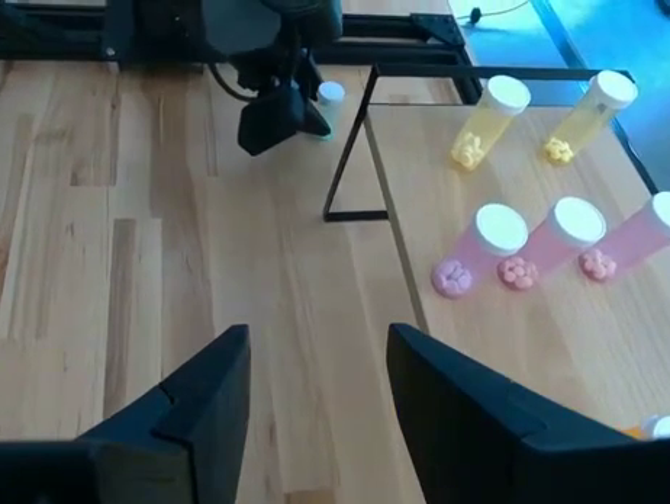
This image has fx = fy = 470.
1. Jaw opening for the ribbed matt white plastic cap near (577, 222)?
2.7 centimeters
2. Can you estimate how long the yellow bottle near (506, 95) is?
6.1 centimeters
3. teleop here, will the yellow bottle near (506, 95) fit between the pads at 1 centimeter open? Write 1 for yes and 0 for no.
0
